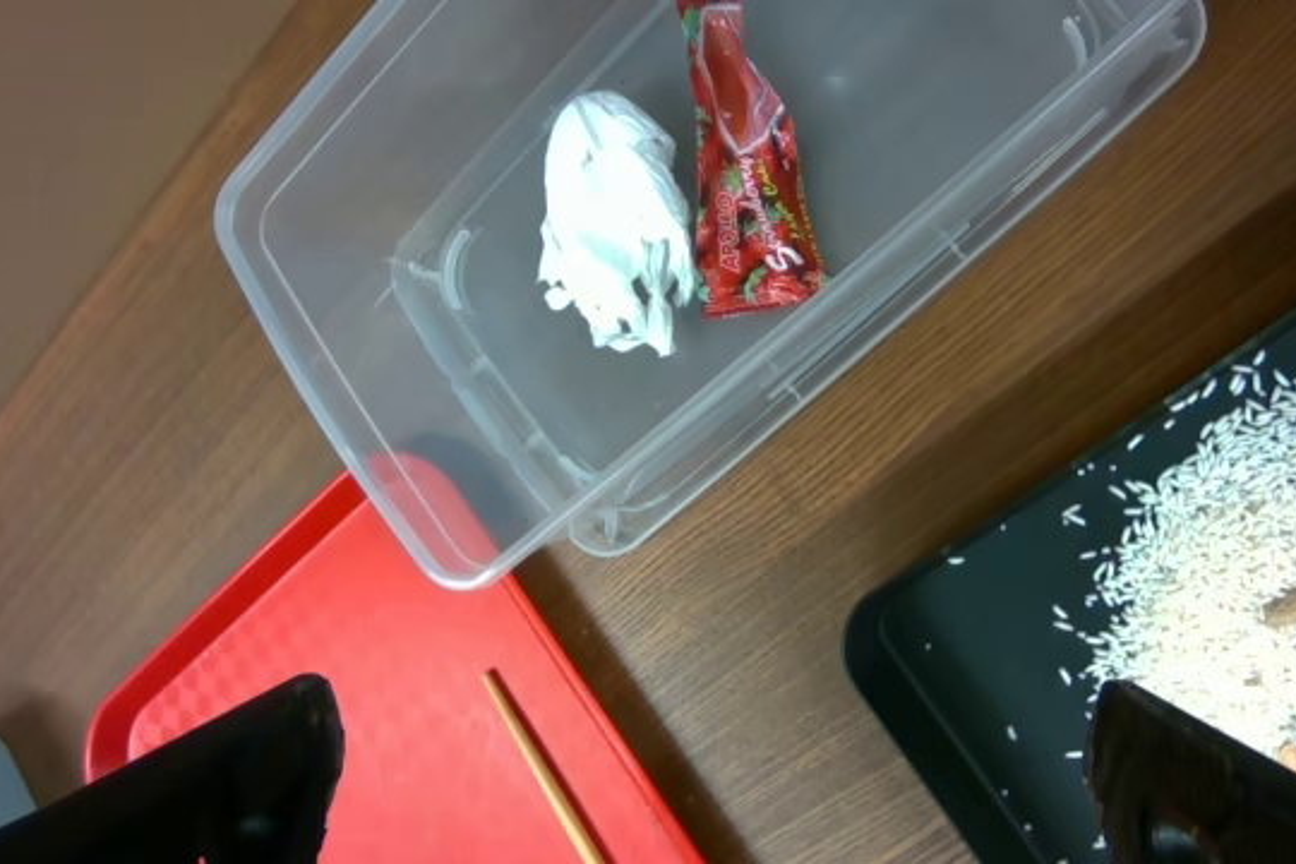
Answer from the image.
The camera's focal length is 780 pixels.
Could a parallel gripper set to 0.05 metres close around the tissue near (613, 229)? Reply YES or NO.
NO
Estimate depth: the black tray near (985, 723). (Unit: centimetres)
Close to 30.2 centimetres.
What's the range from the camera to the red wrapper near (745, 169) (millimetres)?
I'd say 313 millimetres.
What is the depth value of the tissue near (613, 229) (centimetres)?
The camera is 32.1 centimetres from the tissue near (613, 229).
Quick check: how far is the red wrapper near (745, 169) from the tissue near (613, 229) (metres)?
Estimated: 0.059 metres.
